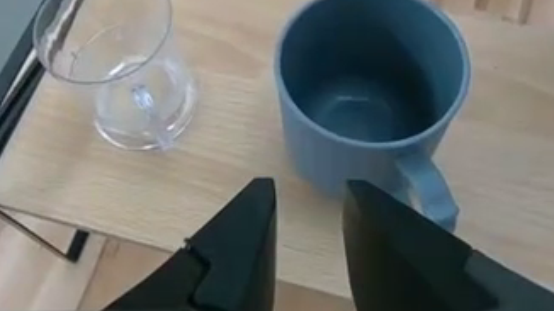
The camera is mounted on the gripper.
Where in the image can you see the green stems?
can't see any green stems
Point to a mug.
(371,101)
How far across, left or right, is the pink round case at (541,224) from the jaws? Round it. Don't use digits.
pink round case not found
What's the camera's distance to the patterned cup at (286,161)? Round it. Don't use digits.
not in this picture
